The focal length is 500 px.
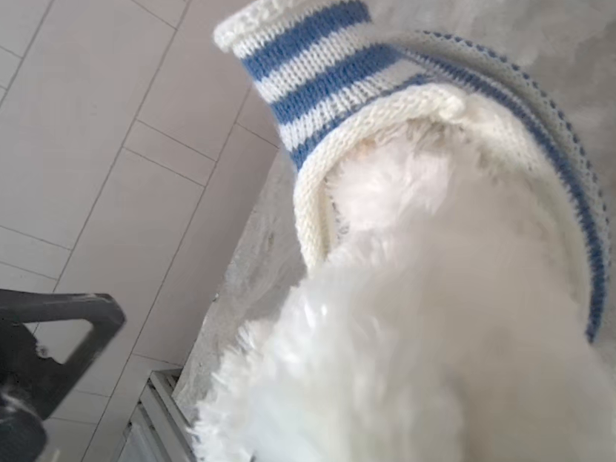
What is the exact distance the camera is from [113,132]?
0.654 meters

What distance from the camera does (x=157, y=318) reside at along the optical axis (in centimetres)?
73.7

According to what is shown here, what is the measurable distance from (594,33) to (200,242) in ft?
1.828

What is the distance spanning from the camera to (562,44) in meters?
0.382

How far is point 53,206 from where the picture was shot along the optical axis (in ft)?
2.105

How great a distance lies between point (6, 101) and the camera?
0.595 m

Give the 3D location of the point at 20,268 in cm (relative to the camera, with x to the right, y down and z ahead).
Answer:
(-34.3, 4.0, 63.9)

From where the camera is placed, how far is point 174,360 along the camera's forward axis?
0.764 metres

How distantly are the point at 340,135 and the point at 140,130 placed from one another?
0.584 metres

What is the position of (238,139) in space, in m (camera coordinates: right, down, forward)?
(-0.100, -0.125, 0.735)

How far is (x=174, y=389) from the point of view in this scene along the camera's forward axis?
0.684m

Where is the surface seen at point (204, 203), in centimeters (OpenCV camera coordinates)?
(-14.6, -3.7, 73.2)

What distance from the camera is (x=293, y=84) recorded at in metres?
0.142

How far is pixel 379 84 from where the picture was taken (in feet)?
0.460
